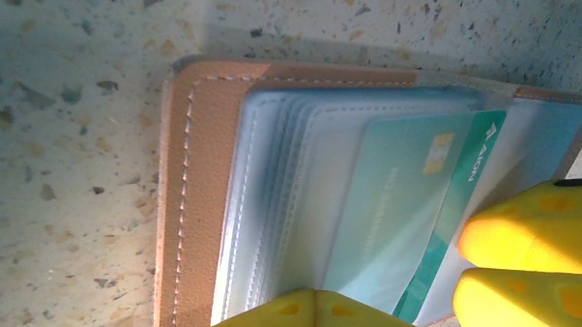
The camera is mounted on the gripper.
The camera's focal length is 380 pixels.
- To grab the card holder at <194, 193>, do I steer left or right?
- left
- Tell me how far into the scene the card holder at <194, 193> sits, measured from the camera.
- approx. 6.7 cm
